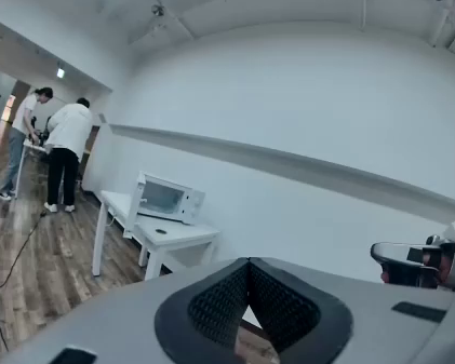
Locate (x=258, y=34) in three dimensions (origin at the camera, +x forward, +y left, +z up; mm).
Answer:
(1376, -296, 1595)

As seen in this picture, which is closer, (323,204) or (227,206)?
(323,204)

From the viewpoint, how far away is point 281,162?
117.8 cm

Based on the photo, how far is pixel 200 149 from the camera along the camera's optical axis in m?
1.590

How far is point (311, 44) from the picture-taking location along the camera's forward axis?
106.8 centimetres

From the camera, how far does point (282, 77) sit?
1.158 m

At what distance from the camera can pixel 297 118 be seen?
3.436ft

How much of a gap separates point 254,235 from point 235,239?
161 millimetres

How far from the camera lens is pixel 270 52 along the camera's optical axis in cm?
126.0

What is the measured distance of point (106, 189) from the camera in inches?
99.66

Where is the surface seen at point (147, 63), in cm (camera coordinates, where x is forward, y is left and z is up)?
(250.2, 152.8, 214.4)

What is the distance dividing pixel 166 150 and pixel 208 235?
3.911 ft

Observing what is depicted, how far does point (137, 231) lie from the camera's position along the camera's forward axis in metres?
0.837

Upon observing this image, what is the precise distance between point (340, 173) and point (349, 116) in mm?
403

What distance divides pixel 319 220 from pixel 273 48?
159.6 cm

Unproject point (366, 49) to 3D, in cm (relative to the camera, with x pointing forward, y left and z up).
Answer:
(81.9, -111.6, 111.3)

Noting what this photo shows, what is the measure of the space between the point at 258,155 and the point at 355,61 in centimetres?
113.6

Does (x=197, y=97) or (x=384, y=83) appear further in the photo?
(x=197, y=97)

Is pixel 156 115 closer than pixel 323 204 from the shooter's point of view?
No

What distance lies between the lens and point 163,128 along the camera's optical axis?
174.9cm

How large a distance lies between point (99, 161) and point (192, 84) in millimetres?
2547
